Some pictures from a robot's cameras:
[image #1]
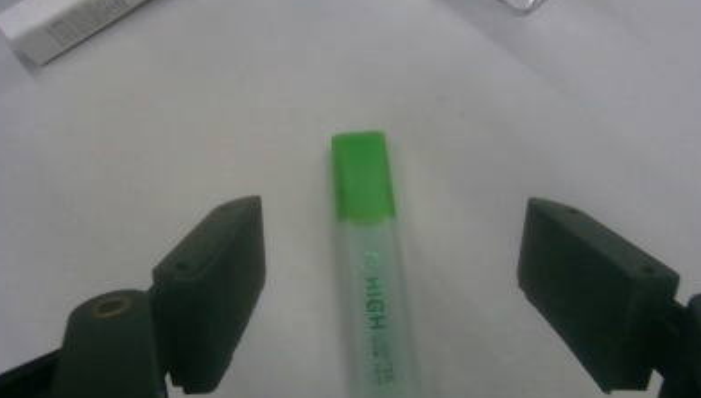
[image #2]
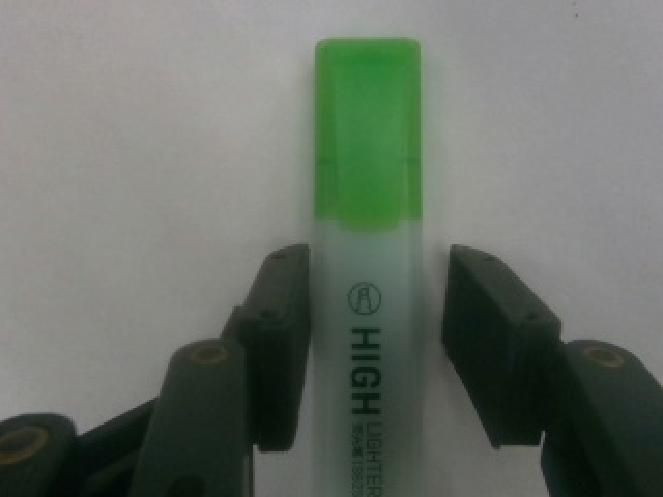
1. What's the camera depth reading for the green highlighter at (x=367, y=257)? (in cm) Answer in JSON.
{"answer_cm": 9.6}
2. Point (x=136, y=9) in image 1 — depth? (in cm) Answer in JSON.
{"answer_cm": 20.7}
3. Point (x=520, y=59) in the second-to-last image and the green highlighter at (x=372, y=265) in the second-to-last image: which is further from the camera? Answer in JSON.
{"answer": "point (x=520, y=59) in the second-to-last image"}
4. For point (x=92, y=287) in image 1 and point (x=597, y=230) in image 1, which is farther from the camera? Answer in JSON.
{"answer": "point (x=92, y=287) in image 1"}
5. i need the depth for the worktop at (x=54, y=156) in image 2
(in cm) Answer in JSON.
{"answer_cm": 11.2}
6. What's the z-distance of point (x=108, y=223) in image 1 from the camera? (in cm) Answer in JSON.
{"answer_cm": 16.7}
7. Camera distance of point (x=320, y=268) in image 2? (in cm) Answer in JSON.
{"answer_cm": 10.0}
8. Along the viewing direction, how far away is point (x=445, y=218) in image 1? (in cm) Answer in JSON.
{"answer_cm": 16.7}
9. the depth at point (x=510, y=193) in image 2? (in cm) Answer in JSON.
{"answer_cm": 10.9}
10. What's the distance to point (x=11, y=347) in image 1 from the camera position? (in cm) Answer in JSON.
{"answer_cm": 15.1}
